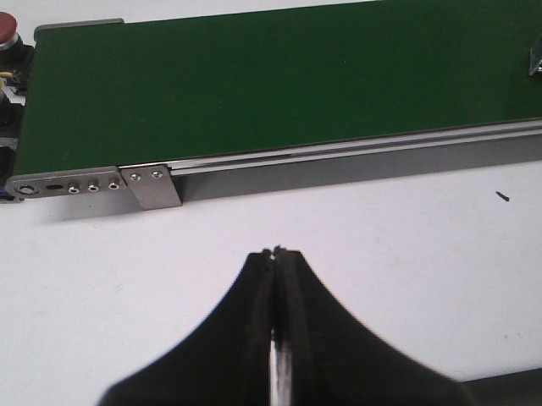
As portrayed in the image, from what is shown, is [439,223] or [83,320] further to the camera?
[439,223]

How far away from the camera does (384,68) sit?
1.155 feet

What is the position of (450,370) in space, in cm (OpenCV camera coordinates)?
(13.1, 13.7, 30.7)

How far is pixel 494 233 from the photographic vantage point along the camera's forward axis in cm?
35.7

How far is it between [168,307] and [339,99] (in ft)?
0.701

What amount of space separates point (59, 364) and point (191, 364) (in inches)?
11.76

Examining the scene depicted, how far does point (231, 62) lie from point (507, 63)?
23.4cm

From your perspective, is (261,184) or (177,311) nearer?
(177,311)

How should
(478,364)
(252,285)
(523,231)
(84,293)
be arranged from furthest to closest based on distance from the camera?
(523,231)
(84,293)
(478,364)
(252,285)

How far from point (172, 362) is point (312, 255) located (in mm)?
288

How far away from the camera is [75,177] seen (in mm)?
301

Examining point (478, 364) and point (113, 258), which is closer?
point (478, 364)

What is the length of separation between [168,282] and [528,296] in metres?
0.288

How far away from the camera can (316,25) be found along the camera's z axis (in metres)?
0.376

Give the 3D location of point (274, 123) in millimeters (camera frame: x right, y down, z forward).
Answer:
(2, -47, 325)

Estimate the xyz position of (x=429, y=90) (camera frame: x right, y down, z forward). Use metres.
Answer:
(0.129, -0.077, 0.341)

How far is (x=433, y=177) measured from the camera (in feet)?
1.260

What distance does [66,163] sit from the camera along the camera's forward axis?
0.306 meters

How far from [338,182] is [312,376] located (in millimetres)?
324

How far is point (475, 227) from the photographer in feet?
1.181

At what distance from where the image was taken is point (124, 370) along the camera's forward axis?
1.000 ft

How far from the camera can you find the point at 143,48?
0.362 meters

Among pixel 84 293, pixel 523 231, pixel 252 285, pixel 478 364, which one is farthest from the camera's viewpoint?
pixel 523 231
